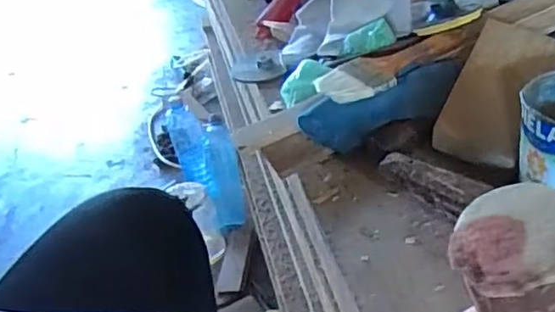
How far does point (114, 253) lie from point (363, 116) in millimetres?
271

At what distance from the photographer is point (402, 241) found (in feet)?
1.68

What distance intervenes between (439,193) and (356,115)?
15.3 centimetres

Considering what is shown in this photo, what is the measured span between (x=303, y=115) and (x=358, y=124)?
6.5 centimetres

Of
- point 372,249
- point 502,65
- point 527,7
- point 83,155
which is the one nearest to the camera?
point 372,249

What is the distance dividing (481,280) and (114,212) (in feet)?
1.57

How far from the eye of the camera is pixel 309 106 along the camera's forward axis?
66.4 centimetres

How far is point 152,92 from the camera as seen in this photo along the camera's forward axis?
238.9 cm

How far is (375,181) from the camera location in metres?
0.59

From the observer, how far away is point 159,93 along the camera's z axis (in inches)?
93.21

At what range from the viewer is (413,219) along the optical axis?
1.738 ft

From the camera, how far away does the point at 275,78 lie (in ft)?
2.75

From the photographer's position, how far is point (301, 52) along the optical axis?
0.81 metres

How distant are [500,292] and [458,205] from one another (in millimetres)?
373

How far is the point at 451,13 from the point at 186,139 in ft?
3.67

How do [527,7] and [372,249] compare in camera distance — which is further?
[527,7]

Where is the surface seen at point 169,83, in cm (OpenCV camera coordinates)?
(-38.7, -27.5, 237.6)

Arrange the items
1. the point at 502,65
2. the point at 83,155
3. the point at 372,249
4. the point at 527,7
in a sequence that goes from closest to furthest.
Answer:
the point at 372,249, the point at 502,65, the point at 527,7, the point at 83,155

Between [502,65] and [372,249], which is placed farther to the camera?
[502,65]

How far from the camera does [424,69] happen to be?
641mm

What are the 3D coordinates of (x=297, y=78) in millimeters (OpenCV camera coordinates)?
(27, -94, 730)

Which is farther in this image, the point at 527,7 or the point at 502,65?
the point at 527,7

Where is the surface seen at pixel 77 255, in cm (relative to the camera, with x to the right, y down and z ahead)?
(-17.6, 9.0, 60.5)
